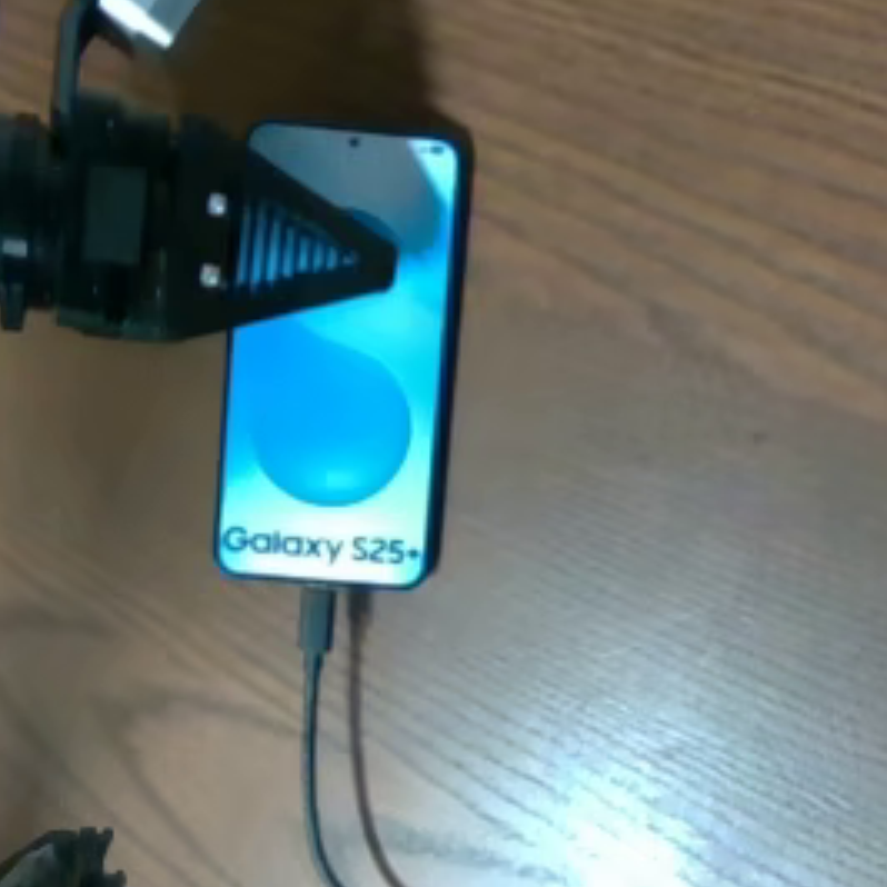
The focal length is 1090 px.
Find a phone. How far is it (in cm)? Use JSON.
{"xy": [335, 415], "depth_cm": 37.8}
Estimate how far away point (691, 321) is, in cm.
34.7
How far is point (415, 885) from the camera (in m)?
0.396
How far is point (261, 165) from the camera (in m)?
0.315
